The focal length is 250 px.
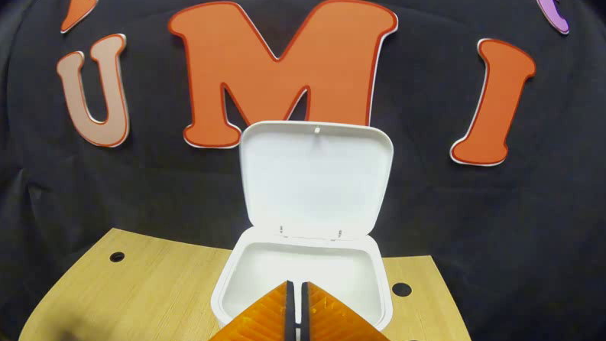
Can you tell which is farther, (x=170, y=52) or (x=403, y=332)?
(x=403, y=332)

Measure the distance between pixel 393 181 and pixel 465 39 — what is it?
0.352m

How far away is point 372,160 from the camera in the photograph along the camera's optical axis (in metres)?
0.305

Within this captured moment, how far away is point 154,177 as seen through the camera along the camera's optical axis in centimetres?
51.8

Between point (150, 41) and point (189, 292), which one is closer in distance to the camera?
point (150, 41)

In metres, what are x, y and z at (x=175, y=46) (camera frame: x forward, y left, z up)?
(0.336, 0.219, 0.250)

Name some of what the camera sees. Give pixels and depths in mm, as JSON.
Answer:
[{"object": "bin", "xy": [303, 266], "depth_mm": 385}]

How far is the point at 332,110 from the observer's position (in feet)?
1.311

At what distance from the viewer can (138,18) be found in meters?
0.295

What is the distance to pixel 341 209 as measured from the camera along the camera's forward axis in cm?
34.7

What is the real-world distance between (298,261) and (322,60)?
0.371 metres

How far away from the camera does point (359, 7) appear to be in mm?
296

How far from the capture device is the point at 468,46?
11.98 inches

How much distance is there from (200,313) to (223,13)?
27.39 inches

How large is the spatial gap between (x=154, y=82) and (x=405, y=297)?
79.5cm

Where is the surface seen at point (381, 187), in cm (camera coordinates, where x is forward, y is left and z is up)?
(32.2, -10.7, -2.6)

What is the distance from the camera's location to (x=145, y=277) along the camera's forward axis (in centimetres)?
52.7

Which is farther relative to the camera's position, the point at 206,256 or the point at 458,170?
the point at 206,256
